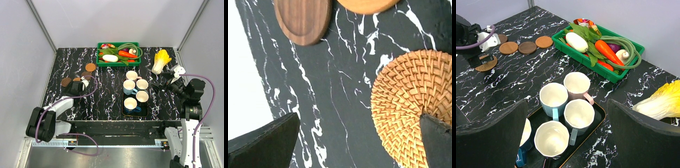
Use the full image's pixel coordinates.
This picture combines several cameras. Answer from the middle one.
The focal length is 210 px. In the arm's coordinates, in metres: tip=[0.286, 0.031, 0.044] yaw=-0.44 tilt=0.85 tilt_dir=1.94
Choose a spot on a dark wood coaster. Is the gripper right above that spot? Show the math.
Dark wood coaster: at (302, 0)
Going straight down, the gripper lands at: (380, 105)
Error right in the image ≈ -0.097 m
Error up in the image ≈ 0.081 m
Image right, in the arm's axes = (cos(yaw), sin(yaw)) = (cos(-0.44), sin(-0.44)) = (0.905, -0.426)
Image up, in the arm's axes = (-sin(yaw), cos(yaw)) = (0.426, 0.905)
Move = error right × image right + error up × image up = -0.097 × (0.905, -0.426) + 0.081 × (0.426, 0.905) = (-0.053, 0.115) m
Goal = tip + move = (0.286, 0.031) + (-0.053, 0.115) = (0.233, 0.146) m
Distance to move = √((-0.053)² + 0.115²) = 0.127 m
Lined up (within 0.02 m)? 0.127 ≥ 0.02, so no
